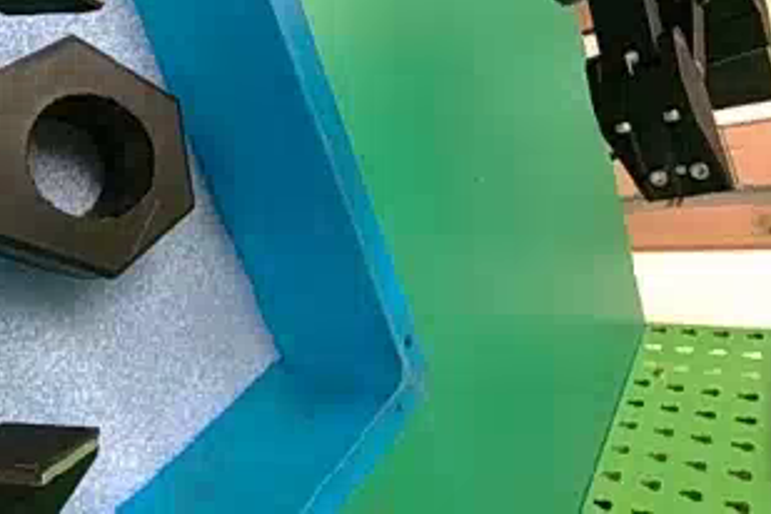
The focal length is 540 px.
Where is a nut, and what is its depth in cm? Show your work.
Position in the image: (68, 86)
Edges: (40, 53), (79, 272)
Apparent span = sqrt((79 - 40)^2 + (272 - 53)^2) = 222 px
Physical span: about 8.4 cm
Depth = focal length * physical span / apparent span = 540 * 8.4 / 222 = 20.4 cm
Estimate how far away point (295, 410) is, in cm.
28.8
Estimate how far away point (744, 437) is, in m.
0.739
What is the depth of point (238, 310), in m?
0.311
